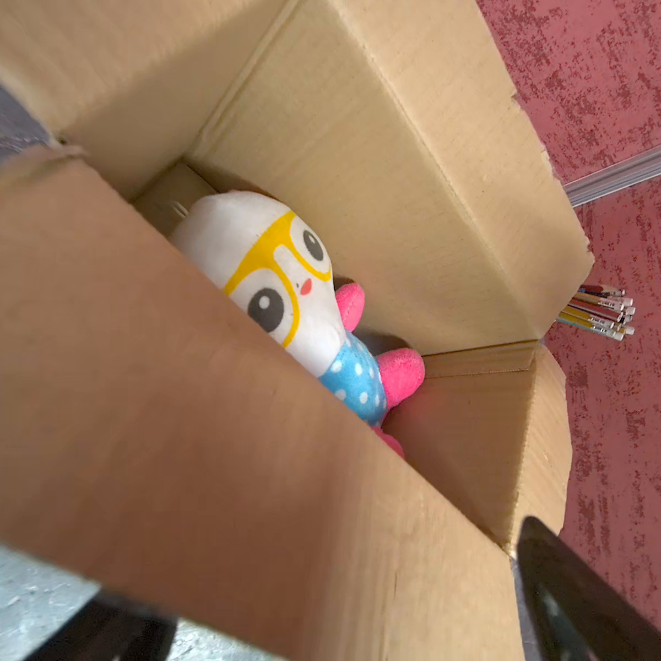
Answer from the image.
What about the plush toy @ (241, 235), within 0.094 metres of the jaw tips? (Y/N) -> N
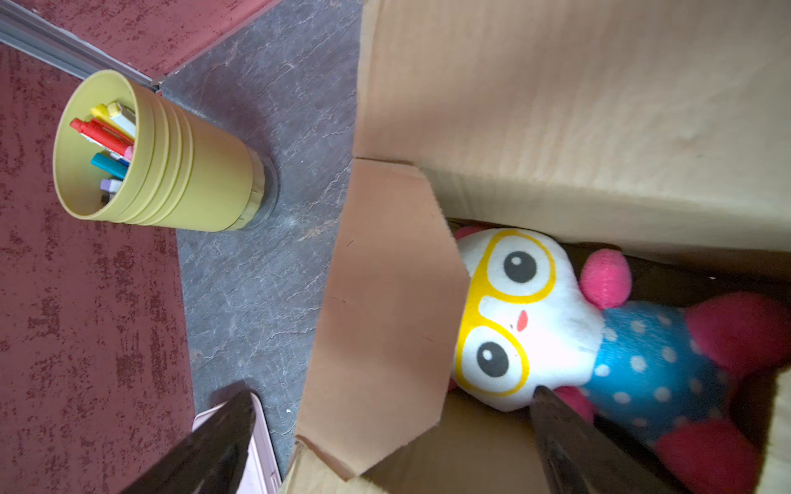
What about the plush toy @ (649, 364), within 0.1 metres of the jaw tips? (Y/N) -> N
